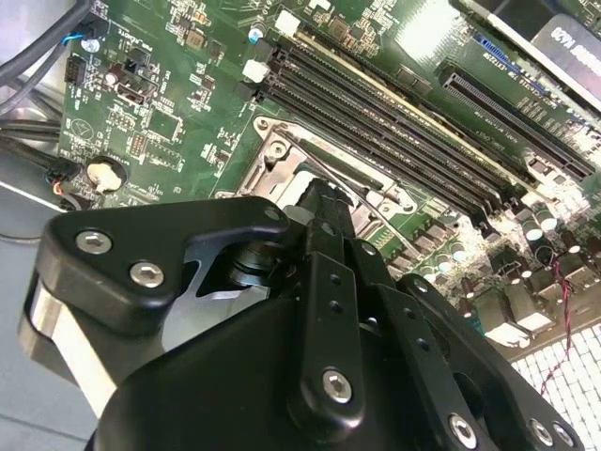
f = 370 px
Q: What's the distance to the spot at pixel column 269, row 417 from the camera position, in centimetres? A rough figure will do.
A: 6 centimetres.
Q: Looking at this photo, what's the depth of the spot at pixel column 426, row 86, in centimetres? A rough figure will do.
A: 17 centimetres.
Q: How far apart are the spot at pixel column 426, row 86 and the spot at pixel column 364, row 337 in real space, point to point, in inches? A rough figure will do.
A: 5 inches.
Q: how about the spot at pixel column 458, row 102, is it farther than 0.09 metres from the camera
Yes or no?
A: Yes.
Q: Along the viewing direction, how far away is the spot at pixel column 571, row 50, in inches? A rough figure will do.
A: 4 inches.
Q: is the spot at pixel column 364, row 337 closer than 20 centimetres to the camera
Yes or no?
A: Yes.
